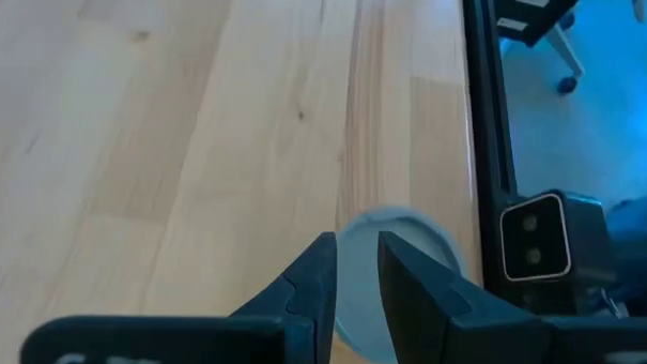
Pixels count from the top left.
The 3D distance between the black metal frame rail seen at [487, 109] and the spot at pixel [351, 254] comes to 184 mm.
Seen from the camera, of the spot at pixel [89, 253] and the spot at pixel [615, 18] the further one is the spot at pixel [615, 18].
Measured from the camera, the farther of the spot at pixel [351, 254] and the black metal frame rail seen at [487, 109] is the black metal frame rail seen at [487, 109].
Looking through the camera, the spot at pixel [18, 289] is about 170 mm away.
The z-distance from the camera to the spot at pixel [168, 312] is 178 mm.
In camera coordinates, the spot at pixel [359, 296] has a depth of 146 mm.
From the lens, the spot at pixel [237, 291] is about 189 mm away.
The actual distance between the spot at pixel [359, 296] and the spot at pixel [18, 289] is close to 170 mm.
